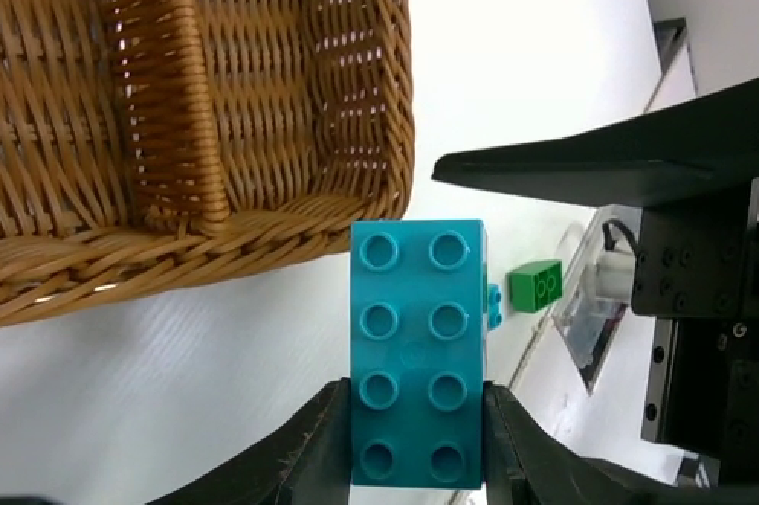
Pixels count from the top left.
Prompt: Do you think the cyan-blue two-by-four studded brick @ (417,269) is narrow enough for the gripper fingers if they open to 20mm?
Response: No

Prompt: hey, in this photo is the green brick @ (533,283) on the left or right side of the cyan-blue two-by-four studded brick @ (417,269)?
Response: Right

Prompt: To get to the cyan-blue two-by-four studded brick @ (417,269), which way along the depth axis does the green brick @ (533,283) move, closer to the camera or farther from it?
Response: Closer

